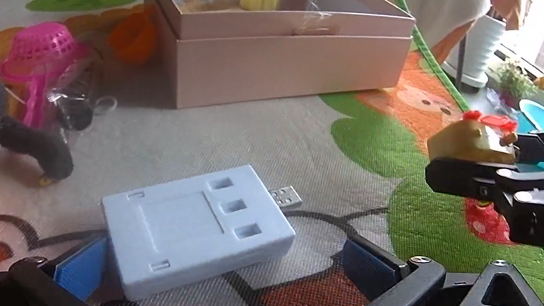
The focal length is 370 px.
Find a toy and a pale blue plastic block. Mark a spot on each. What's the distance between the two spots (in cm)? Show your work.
Toy: at (469, 142), depth ~ 15.9 cm
Pale blue plastic block: at (198, 230), depth ~ 13.9 cm
Gap across the image ~ 14.1 cm
Depth gap = 15.9 - 13.9 = 2.0 cm
Straight-line distance = sqrt(gap across the image**2 + depth gap**2) = sqrt(14.1**2 + 2.0**2) = 14.2 cm
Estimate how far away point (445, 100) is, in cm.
30.4
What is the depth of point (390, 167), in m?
0.22
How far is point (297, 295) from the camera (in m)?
0.15
